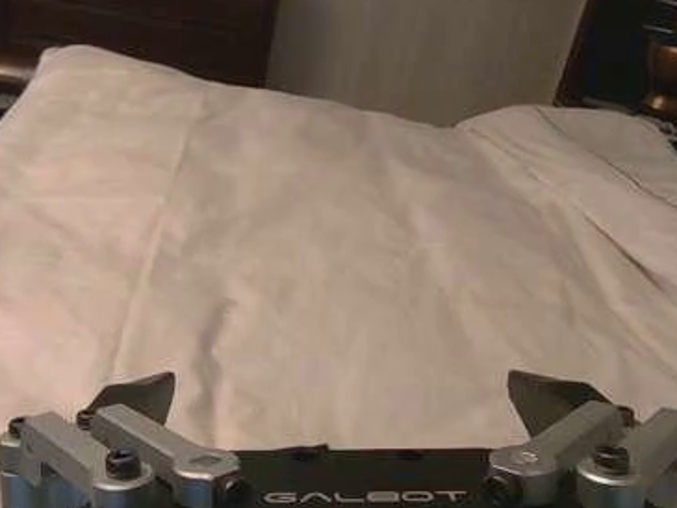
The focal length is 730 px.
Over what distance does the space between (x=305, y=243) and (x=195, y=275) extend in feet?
0.649

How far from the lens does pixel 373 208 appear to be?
3.830ft

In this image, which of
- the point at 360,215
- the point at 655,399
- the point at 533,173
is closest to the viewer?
the point at 655,399

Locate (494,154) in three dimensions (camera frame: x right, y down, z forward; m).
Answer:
(0.356, -0.229, 1.689)

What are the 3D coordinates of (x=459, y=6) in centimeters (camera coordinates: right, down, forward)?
(60.2, -124.3, 363.6)

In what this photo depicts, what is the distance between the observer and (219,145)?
1263 millimetres

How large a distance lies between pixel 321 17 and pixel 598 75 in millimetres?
1395

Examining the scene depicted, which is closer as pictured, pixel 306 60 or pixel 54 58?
pixel 54 58

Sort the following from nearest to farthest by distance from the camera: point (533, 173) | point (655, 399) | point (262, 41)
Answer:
point (655, 399)
point (533, 173)
point (262, 41)

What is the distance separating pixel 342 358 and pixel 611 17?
3.317m

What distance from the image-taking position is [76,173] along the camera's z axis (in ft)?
3.410

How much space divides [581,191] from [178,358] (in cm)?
94.8

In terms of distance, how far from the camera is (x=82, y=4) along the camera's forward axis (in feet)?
9.573

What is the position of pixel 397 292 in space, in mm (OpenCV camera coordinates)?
(74, 47, 933)

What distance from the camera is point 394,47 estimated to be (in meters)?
3.684

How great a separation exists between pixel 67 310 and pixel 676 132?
216.7 cm

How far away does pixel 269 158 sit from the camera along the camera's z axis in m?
1.263

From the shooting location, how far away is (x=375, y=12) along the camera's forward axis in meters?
3.593

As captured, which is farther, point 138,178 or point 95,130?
point 95,130

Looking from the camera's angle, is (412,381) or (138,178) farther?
(138,178)

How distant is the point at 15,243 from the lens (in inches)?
32.73

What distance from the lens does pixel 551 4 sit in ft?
12.089

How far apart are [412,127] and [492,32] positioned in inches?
87.12
